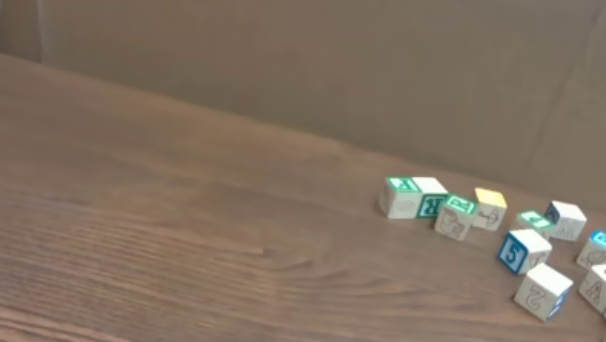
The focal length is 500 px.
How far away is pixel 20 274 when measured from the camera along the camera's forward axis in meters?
0.339

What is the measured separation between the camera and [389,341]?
333 mm

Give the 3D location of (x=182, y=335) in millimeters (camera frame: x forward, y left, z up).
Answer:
(313, 74, -102)

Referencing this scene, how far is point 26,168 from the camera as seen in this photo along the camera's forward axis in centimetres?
45.4

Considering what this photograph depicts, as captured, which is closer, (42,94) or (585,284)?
(585,284)

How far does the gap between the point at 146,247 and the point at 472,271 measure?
26.9 centimetres

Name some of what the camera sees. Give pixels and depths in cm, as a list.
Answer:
- brown wall (329, 37): 59.5 cm

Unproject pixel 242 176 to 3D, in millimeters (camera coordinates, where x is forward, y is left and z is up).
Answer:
(505, 58, -6)

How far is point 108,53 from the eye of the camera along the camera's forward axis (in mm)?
690

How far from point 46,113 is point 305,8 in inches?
11.70

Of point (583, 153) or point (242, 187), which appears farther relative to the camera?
point (583, 153)

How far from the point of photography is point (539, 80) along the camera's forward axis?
0.548 m

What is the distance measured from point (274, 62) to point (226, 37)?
64 mm

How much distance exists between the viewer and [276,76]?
0.634m

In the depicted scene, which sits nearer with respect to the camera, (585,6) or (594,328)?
(594,328)

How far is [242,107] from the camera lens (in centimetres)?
66.4

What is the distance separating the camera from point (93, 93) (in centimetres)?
62.2

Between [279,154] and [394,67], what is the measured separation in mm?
171
